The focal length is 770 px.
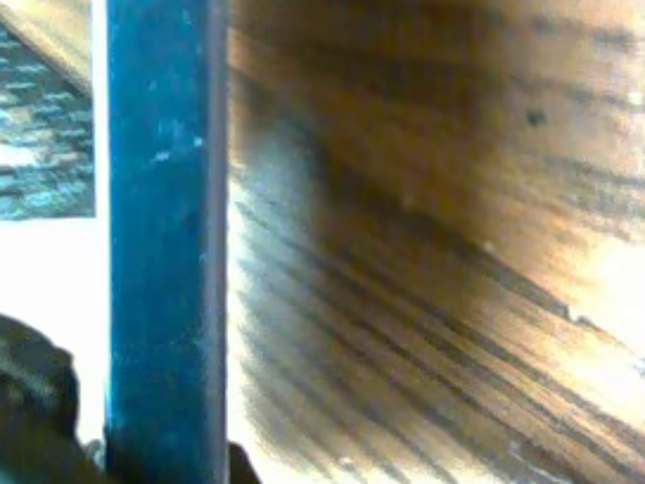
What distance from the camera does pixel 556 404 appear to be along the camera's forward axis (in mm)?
95

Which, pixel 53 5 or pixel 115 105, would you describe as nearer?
pixel 115 105

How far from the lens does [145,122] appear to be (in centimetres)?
5.5

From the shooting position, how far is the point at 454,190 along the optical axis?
0.099 m

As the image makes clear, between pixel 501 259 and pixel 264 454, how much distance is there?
0.061 m

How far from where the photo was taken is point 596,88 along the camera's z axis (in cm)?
8.5

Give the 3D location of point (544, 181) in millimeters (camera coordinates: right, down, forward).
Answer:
(24, -7, 91)

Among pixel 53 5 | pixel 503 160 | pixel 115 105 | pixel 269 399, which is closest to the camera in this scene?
pixel 115 105

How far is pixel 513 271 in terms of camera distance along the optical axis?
96 millimetres

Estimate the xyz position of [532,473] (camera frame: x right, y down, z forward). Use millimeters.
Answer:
(24, 27, 98)

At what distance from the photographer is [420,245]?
4.11 inches

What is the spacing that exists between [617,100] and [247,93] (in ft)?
0.193

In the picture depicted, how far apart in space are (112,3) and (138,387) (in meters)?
0.029

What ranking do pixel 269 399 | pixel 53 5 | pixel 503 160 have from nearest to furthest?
pixel 503 160
pixel 269 399
pixel 53 5

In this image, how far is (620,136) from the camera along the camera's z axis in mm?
84

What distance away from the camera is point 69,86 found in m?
0.134

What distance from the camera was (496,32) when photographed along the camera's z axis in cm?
9.2

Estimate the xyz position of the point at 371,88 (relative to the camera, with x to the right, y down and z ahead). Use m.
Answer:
(0.006, -0.021, 0.106)

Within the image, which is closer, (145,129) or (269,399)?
(145,129)

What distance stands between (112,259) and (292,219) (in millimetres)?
66

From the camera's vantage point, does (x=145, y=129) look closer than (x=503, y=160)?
Yes
